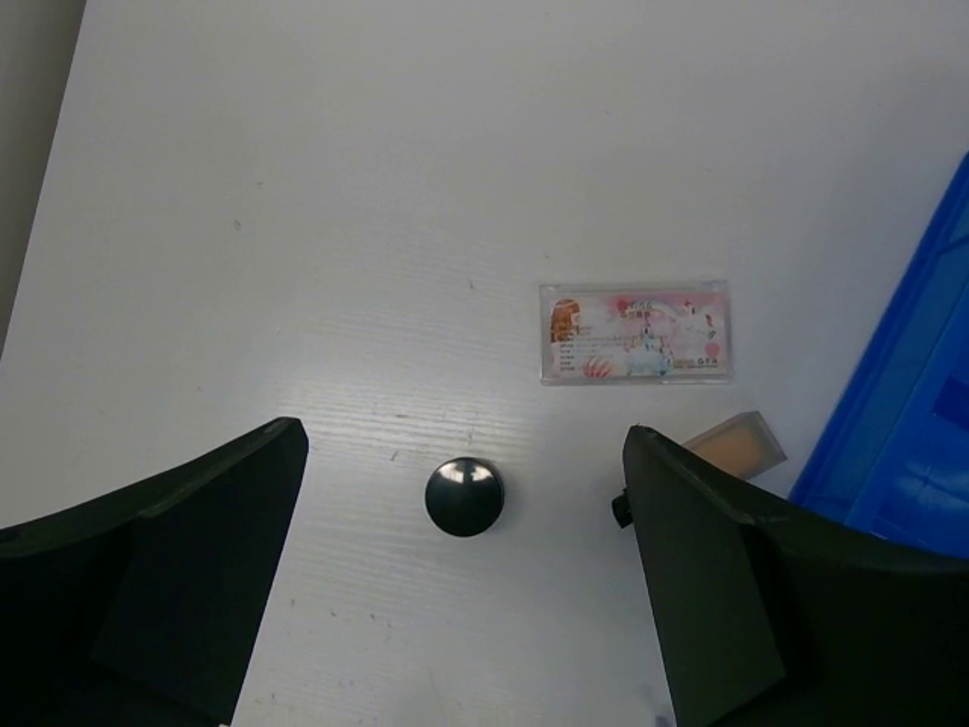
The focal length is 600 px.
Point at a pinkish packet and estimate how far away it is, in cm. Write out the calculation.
Position in the image: (607, 333)
Endpoints: (543, 335), (729, 331)
Apparent span = sqrt((729 - 543)^2 + (335 - 331)^2) = 186 px
Real span ≈ 11.5 cm
Depth = focal length * real span / apparent span = 600 * 11.5 / 186 = 37.1 cm
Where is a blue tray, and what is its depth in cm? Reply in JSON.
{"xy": [886, 473], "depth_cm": 27.5}
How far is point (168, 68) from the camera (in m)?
0.43
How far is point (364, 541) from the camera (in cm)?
37.3
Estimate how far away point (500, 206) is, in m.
0.40
